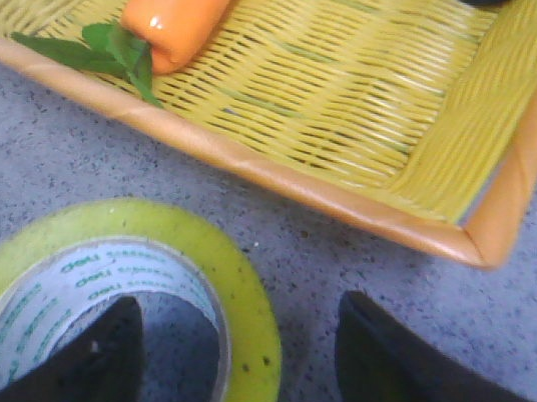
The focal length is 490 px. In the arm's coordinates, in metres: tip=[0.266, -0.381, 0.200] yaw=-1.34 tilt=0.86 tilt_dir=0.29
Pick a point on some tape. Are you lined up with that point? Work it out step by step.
Tape: pixel (92, 252)
Spot straight below the gripper: (237, 376)
Error right in the image ~ -0.053 m
Error up in the image ~ 0.044 m
Image right, in the arm's axes = (cos(yaw), sin(yaw)) = (cos(-1.34), sin(-1.34)) = (0.229, -0.973)
Image up, in the arm's axes = (-sin(yaw), cos(yaw)) = (0.973, 0.229)
Move = error right * image right + error up * image up = -0.053 * (0.229, -0.973) + 0.044 * (0.973, 0.229) = (0.031, 0.062) m
Goal = tip + move = (0.266, -0.381) + (0.031, 0.062) = (0.297, -0.319) m
Length of the move = sqrt(0.031**2 + 0.062**2) = 0.069 m
Lined up (within 0.02 m)? 0.069 >= 0.02, so no
